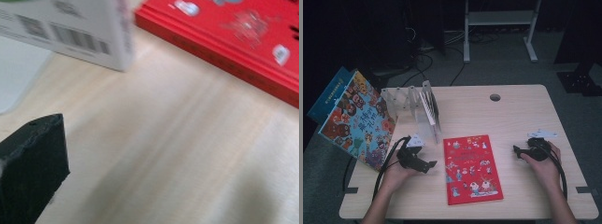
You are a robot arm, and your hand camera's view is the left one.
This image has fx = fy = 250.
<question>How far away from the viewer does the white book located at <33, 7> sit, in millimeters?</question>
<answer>The depth is 120 mm.</answer>
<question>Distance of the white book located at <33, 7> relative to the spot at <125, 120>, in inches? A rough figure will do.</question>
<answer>About 3 in apart.</answer>
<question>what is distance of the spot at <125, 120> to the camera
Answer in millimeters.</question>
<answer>It's 128 mm away.</answer>
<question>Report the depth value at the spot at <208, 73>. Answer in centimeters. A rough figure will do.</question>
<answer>Somewhere near 14 cm.</answer>
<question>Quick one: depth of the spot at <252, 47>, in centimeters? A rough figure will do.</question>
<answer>It's roughly 13 cm from the lens.</answer>
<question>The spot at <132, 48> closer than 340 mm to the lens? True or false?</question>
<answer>True</answer>
